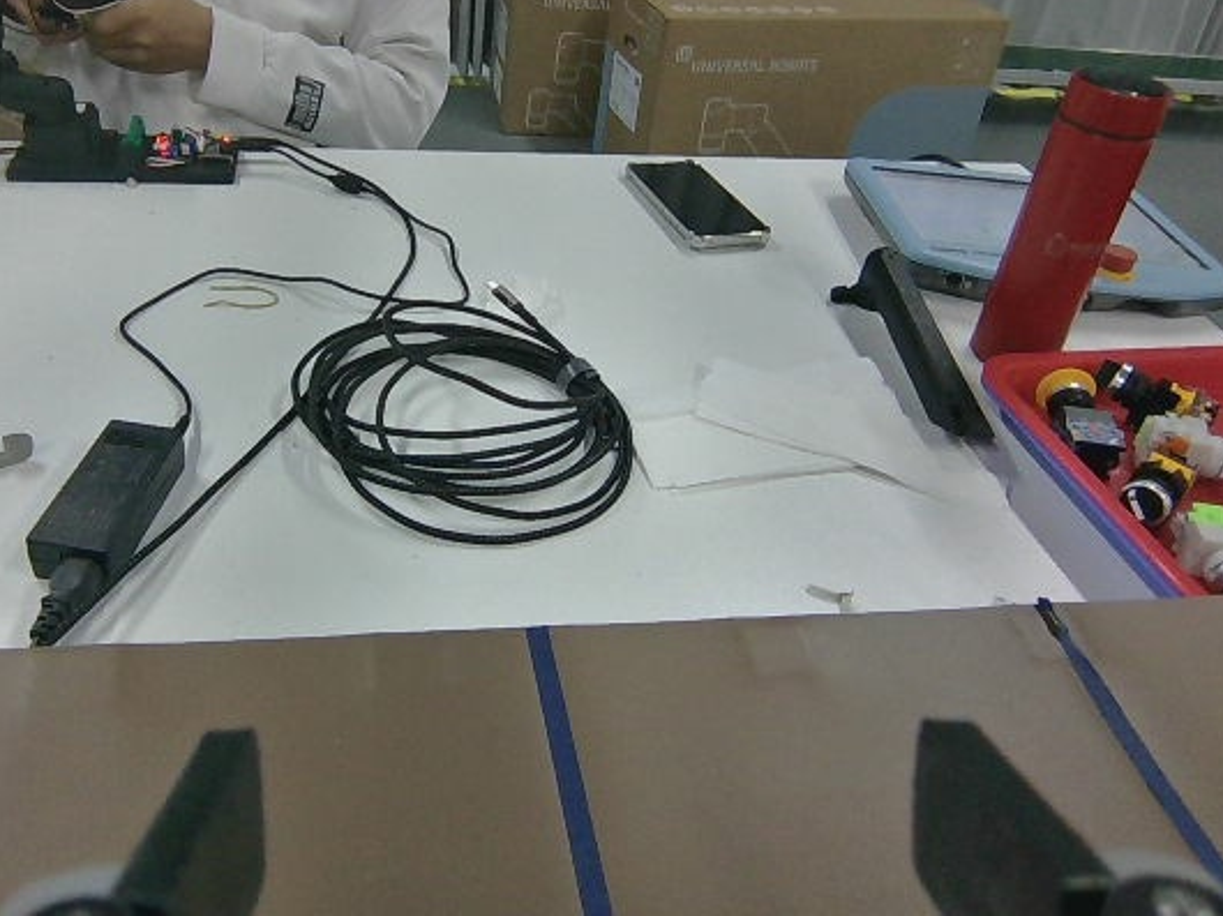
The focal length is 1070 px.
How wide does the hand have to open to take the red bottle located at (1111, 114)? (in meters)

Roughly 0.062 m.

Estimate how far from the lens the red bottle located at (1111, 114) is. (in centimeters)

Roughly 69.6 cm.

